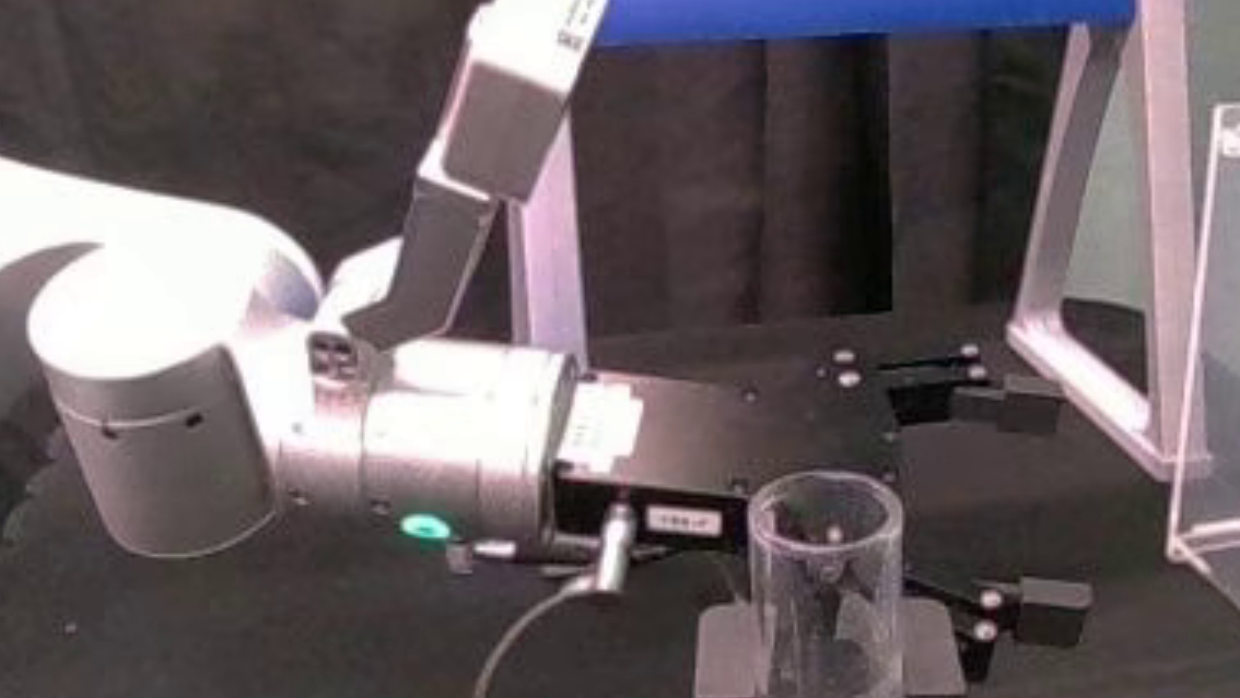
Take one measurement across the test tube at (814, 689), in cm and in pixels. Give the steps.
Actual size ≈ 1.6 cm
Opposite edges: (759, 691), (900, 687)
Apparent size = √((900 − 759)² + (691 − 687)²) = 141 px
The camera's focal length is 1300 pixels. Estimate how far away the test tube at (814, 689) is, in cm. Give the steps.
Distance = focal length × actual size / apparent size = 1300 × 1.6 / 141 = 14.8 cm
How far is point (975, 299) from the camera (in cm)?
95.2
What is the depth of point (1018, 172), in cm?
94.1
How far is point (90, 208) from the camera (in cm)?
40.9
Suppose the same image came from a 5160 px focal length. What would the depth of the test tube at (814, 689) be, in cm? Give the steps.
Distance = focal length × actual size / apparent size = 5160 × 1.6 / 141 = 58.6 cm
